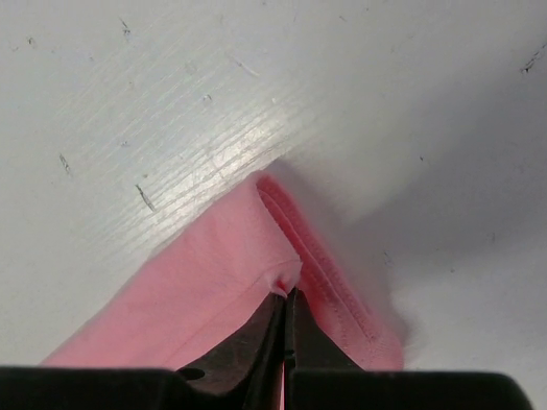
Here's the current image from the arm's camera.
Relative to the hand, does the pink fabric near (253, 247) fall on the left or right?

left

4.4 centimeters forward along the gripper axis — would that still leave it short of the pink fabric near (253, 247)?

no

